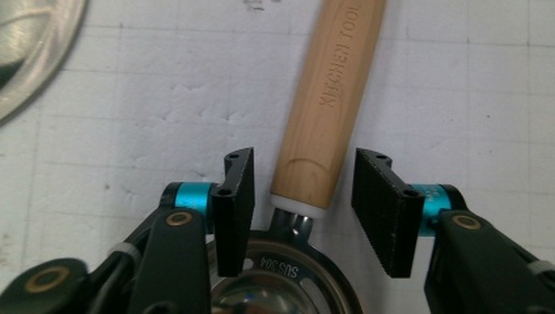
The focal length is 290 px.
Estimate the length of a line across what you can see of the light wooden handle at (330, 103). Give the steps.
True span: about 2.3 cm
Opposite edges: (296, 94), (357, 111)
Span in the image = sqrt((357 - 296)^2 + (111 - 94)^2) = 63 px
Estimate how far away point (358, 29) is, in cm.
9.9
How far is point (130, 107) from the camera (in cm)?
11.7
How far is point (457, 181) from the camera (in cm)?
11.1
